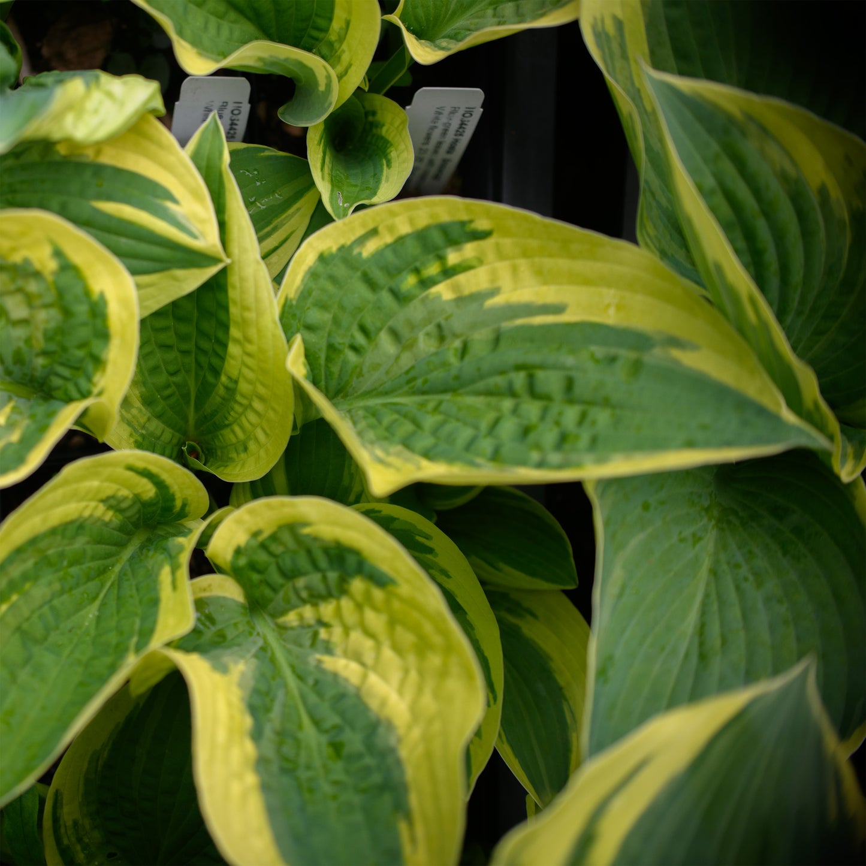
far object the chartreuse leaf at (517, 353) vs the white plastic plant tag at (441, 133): the white plastic plant tag
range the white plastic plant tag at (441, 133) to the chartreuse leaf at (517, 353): 150 millimetres
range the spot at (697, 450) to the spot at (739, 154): 94 millimetres
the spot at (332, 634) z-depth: 324 millimetres
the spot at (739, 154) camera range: 314 millimetres
